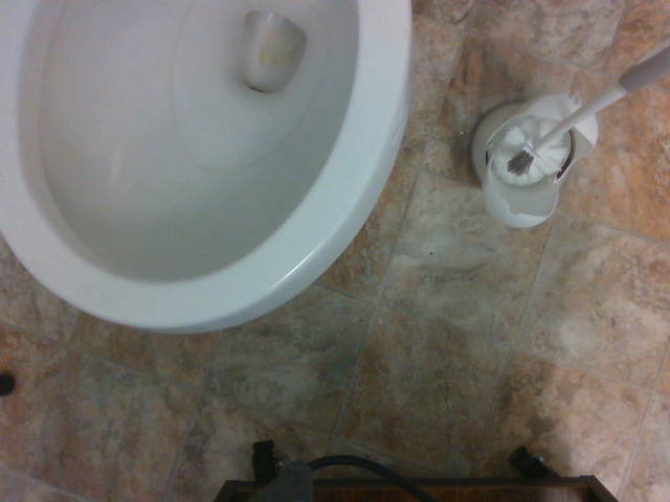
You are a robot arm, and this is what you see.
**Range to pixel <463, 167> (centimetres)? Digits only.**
87.3

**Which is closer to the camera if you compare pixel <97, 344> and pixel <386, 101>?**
pixel <386, 101>

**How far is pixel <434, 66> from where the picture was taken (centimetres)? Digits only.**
87.6

